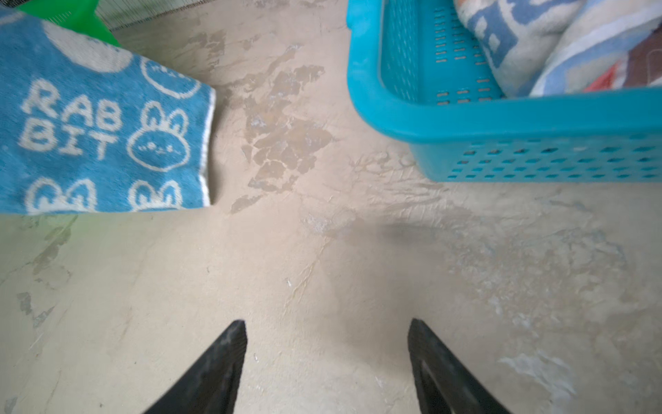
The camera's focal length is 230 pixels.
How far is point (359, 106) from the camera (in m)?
0.088
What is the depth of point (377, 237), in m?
0.175
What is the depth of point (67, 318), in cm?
23.1
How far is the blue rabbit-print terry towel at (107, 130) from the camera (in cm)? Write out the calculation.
True span ≈ 13.2 cm
Opposite edges: (107, 44), (107, 211)
Span in pixels = 211 − 44 = 167 px
Depth = focal length × true span / span in pixels = 230 × 13.2 / 167 = 18.2 cm
